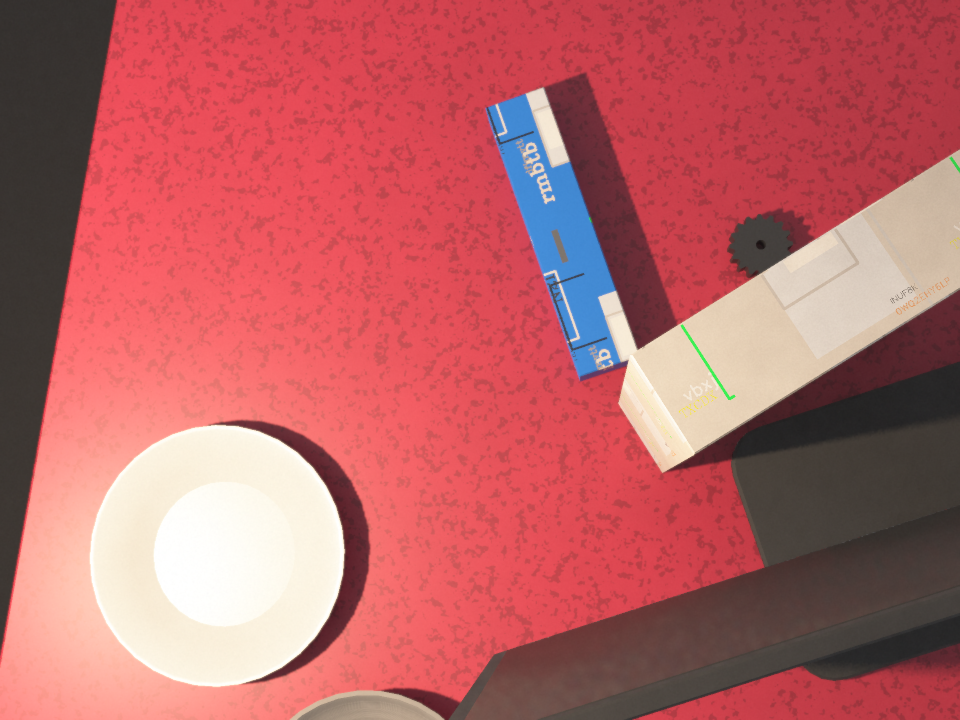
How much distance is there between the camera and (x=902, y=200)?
63.0cm

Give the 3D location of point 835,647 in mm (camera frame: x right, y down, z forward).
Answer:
(118, 95, 452)

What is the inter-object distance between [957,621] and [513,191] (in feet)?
1.322

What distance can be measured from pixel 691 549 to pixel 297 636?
26.5 cm

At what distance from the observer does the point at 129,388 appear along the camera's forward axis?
943 millimetres

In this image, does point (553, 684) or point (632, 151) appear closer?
point (553, 684)

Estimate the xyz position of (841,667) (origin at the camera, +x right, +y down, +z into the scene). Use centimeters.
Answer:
(23.1, 19.7, 87.4)

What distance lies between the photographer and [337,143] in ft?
3.117

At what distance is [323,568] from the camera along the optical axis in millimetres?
902

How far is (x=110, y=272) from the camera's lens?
0.953 metres

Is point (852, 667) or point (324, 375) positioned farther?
point (324, 375)

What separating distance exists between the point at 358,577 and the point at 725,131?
39.0cm

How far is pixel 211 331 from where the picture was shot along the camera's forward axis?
3.092ft

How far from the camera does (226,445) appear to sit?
915 millimetres

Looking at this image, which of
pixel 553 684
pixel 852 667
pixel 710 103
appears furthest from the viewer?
pixel 710 103

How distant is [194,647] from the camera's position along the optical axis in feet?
2.976

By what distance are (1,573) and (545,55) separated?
974 mm
